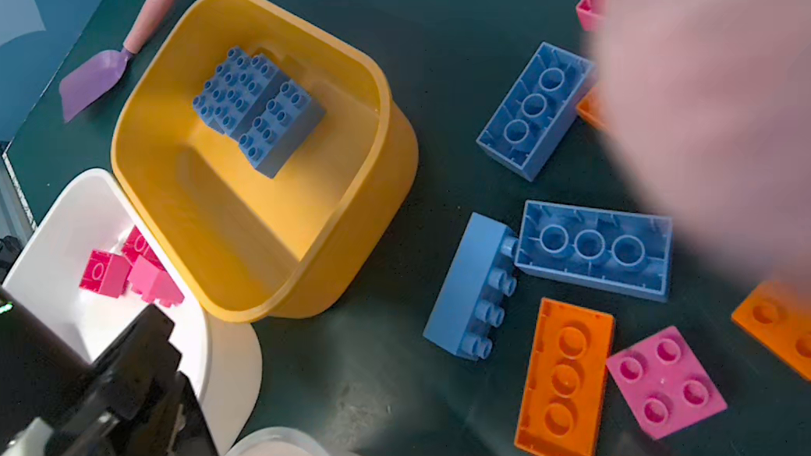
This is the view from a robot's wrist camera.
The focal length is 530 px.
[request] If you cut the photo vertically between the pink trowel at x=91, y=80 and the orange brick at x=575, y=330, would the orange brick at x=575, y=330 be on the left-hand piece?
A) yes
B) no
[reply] B
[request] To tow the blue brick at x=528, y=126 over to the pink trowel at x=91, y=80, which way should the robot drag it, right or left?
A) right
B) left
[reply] B
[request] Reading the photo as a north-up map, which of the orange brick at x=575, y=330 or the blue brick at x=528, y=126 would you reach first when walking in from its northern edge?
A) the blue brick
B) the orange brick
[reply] A
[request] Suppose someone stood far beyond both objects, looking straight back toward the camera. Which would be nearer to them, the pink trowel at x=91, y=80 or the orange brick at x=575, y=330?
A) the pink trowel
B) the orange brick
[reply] A
